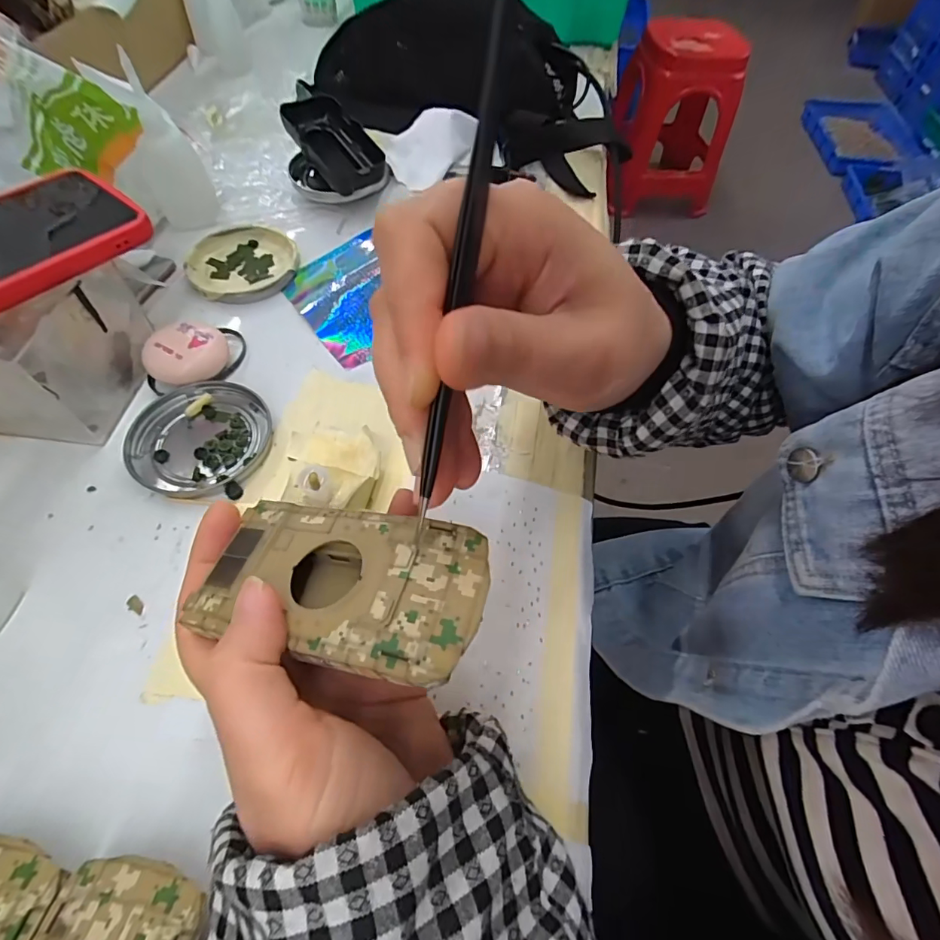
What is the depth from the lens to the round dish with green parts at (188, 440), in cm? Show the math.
Opposite edges: (124, 440), (272, 440)
Actual size parallel to the image plane ~ 8.9 cm
Size in the image = 272 - 124 = 148 px
Focal length ~ 480 px
Distance = focal length * actual size / size in the image = 480 * 8.9 / 148 = 28.9 cm
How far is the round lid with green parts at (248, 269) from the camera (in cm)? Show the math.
Opposite edges: (184, 264), (298, 264)
Actual size parallel to the image plane ~ 8.8 cm
Size in the image = 298 - 184 = 114 px
Distance = focal length * actual size / size in the image = 480 * 8.8 / 114 = 37.1 cm
